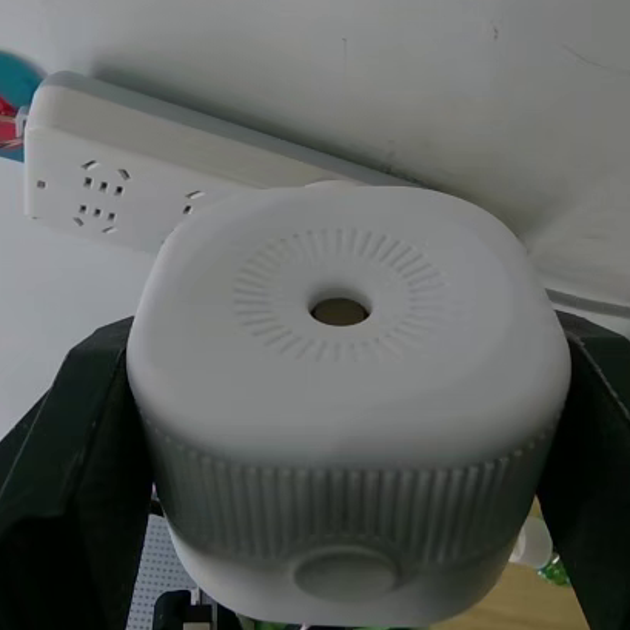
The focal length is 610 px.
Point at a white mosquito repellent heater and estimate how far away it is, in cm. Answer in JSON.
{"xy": [347, 356], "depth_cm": 7.2}
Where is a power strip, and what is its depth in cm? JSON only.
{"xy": [120, 162], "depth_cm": 22.2}
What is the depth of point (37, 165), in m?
0.226
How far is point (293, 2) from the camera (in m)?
0.189
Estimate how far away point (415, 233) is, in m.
0.089
